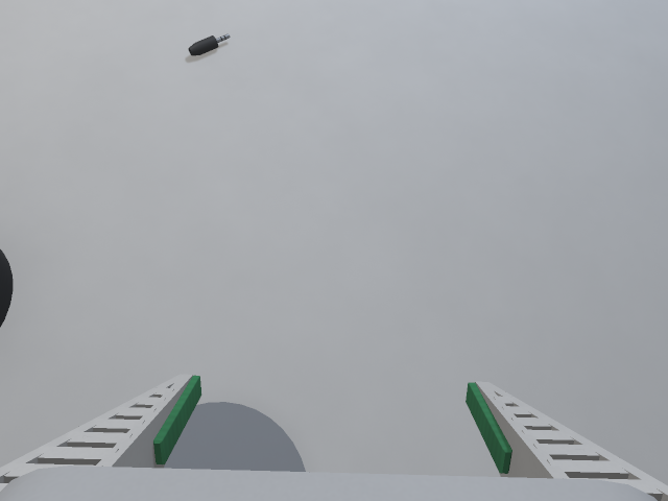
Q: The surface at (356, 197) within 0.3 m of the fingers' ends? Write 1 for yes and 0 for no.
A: 1
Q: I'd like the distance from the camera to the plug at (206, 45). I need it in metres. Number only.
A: 0.339
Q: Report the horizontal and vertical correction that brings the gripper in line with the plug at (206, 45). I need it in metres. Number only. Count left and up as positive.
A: [0.110, 0.148]
